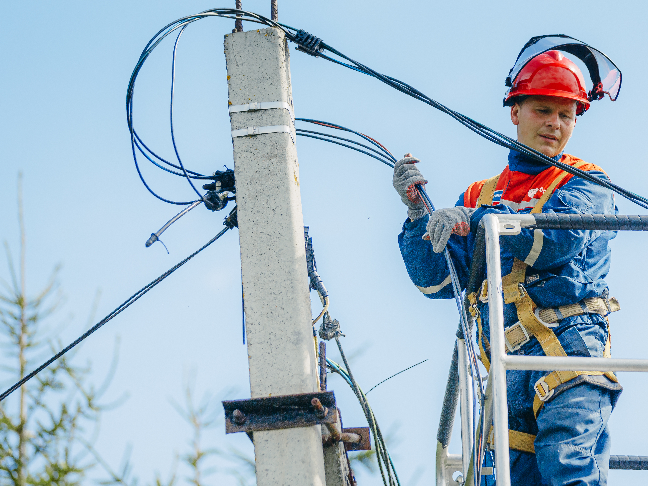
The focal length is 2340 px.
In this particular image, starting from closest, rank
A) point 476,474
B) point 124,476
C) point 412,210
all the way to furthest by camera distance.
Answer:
point 476,474
point 412,210
point 124,476

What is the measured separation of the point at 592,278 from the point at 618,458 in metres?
2.49

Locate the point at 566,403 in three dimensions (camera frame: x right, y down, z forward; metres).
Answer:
(0.86, 0.57, 8.24)

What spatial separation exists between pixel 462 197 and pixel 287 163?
1598 mm

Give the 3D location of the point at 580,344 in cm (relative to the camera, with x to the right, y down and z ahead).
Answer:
(94, 37, 859)

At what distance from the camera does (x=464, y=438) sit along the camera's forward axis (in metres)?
8.56

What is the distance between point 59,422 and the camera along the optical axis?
21.4 m

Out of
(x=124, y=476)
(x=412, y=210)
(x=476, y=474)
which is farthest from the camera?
(x=124, y=476)

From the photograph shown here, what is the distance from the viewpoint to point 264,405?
8.23 metres

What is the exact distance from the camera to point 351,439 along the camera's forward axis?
29.6 feet

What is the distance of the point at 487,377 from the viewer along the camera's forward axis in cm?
814

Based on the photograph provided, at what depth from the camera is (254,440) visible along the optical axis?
27.1 ft

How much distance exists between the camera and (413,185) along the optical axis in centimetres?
954

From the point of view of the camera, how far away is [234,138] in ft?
30.1

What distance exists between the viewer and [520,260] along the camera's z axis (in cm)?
883

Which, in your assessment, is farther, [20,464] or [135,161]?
[20,464]

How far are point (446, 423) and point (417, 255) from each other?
4.61 feet

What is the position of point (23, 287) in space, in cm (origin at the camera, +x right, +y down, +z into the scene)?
(-305, 46, 2385)

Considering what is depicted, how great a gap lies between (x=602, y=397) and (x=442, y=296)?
5.53ft

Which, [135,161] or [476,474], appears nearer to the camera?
[476,474]

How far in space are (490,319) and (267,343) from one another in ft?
4.38

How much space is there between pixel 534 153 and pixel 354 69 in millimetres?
1015

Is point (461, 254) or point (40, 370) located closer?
point (461, 254)
